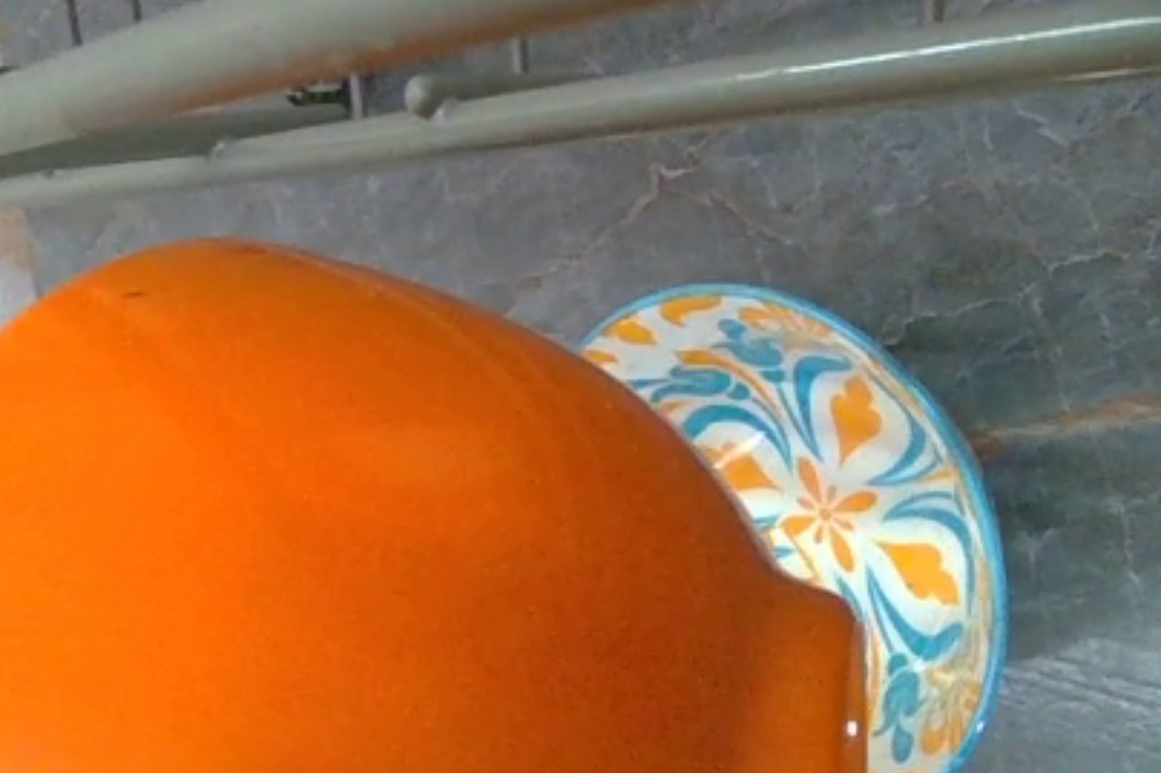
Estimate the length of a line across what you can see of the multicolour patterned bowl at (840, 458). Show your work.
Physical size: about 10.0 cm
Edges: (706, 286), (978, 733)
Size in the image = sqrt((978 - 706)^2 + (733 - 286)^2) = 523 px
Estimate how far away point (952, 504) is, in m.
0.245
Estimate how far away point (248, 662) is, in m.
0.061
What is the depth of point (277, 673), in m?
0.061
